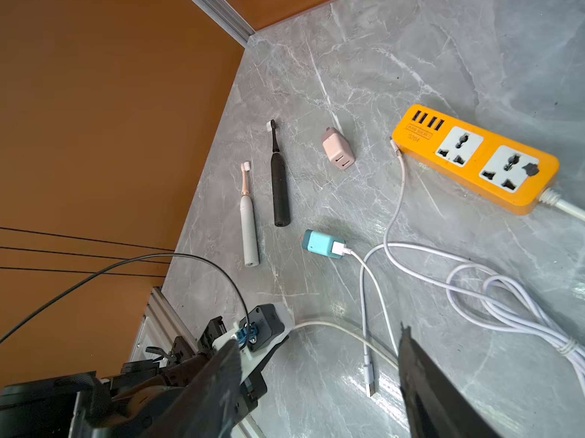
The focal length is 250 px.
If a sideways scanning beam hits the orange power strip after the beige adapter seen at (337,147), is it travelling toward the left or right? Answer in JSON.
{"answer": "right"}
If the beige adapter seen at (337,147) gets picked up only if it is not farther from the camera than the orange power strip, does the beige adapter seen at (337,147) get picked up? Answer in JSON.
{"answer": "no"}
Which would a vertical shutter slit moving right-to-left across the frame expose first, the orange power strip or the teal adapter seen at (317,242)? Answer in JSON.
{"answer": "the orange power strip"}
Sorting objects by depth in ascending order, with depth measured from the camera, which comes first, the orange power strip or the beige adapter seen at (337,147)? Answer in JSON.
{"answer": "the orange power strip"}
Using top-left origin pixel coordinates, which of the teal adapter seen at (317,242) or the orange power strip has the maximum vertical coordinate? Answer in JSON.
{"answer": "the teal adapter"}
